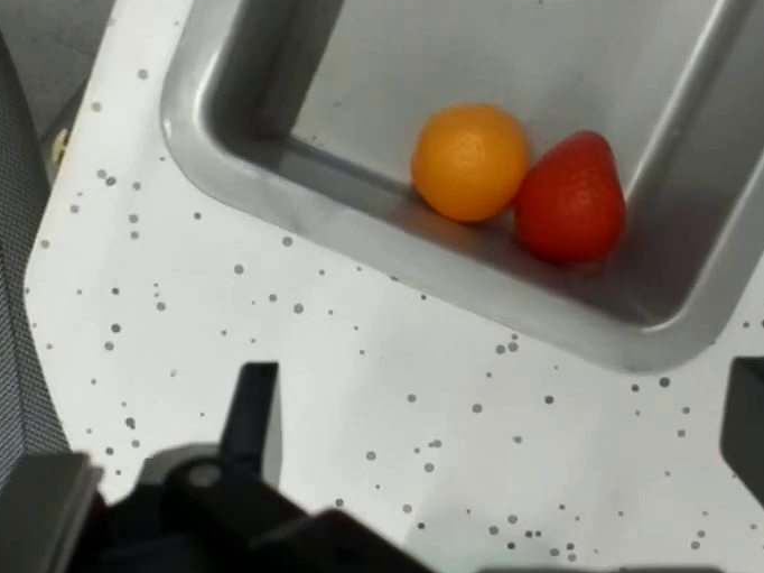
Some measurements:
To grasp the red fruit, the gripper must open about 1.4 inches.
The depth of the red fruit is 10.1 inches.
